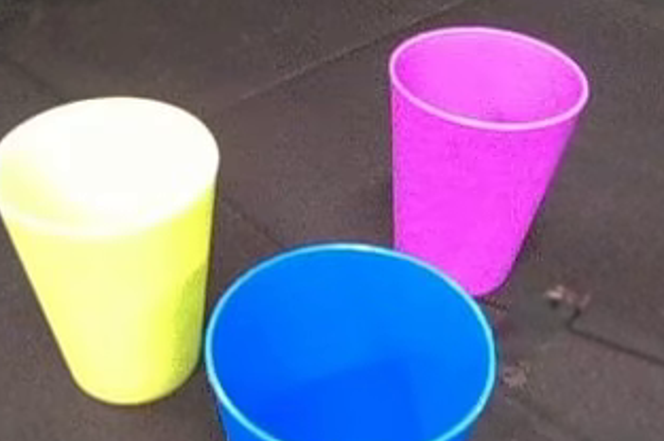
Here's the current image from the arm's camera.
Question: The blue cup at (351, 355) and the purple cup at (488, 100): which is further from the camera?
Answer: The purple cup, it's more distant.

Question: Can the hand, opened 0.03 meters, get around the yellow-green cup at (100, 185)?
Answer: no

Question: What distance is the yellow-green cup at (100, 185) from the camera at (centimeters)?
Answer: Its depth is about 26.2 centimeters.

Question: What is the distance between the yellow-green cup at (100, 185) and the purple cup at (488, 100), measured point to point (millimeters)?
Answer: Close to 145 millimeters.

